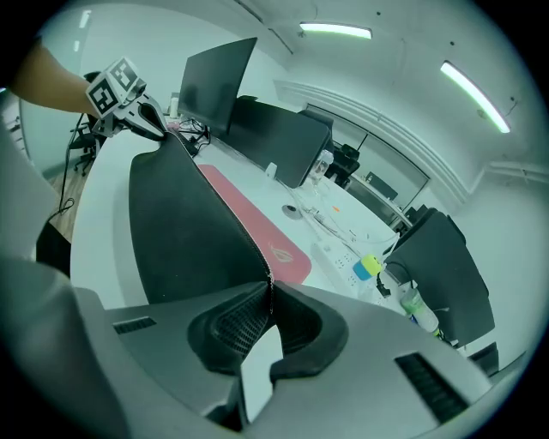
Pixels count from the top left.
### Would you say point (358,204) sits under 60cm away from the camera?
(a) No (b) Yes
(a) No

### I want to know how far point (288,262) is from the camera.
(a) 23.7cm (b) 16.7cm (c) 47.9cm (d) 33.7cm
(a) 23.7cm

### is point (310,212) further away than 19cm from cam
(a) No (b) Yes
(b) Yes

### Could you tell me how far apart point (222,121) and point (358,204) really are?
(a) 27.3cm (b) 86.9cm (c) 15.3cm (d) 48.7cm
(b) 86.9cm

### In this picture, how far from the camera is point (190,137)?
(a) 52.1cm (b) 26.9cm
(a) 52.1cm

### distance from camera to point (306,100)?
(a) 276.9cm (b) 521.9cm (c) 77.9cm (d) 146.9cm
(a) 276.9cm

